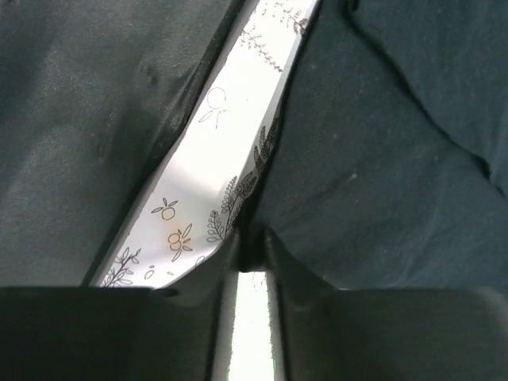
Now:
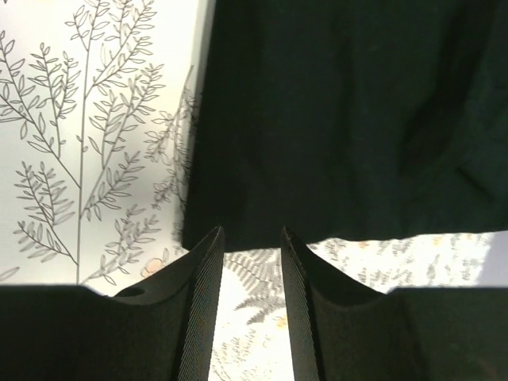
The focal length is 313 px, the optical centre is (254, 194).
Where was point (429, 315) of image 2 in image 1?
on the gripper
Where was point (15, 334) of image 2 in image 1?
on the gripper
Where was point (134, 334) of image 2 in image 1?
on the gripper
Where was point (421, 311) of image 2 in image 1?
on the gripper
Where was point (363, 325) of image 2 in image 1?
on the gripper
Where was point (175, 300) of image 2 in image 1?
on the gripper
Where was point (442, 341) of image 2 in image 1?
on the gripper
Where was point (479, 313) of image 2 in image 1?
on the gripper
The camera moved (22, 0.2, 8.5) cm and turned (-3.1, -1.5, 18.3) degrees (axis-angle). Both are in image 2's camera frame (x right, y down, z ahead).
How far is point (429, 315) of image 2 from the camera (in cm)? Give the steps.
Match in image 1: it moves with the camera, so can't triangulate
Estimated depth ≈ 3.2 cm
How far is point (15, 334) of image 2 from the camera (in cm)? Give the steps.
Match in image 1: it moves with the camera, so can't triangulate
Estimated depth ≈ 3.1 cm
